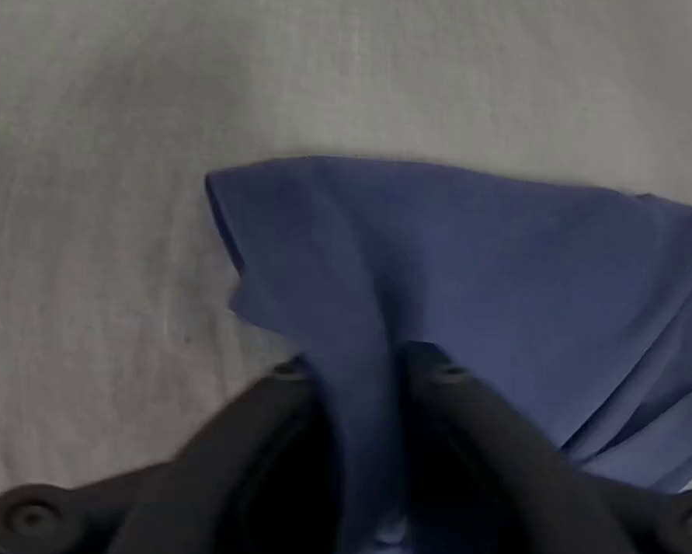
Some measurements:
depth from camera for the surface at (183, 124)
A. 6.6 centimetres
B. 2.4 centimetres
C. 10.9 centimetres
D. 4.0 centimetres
C
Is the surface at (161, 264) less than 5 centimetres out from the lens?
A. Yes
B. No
B
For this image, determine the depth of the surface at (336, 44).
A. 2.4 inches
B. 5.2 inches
B
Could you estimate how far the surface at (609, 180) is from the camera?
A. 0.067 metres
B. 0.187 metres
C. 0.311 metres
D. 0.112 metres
B
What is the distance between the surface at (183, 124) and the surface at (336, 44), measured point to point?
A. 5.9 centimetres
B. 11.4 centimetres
A
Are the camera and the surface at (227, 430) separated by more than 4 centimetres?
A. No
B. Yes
B
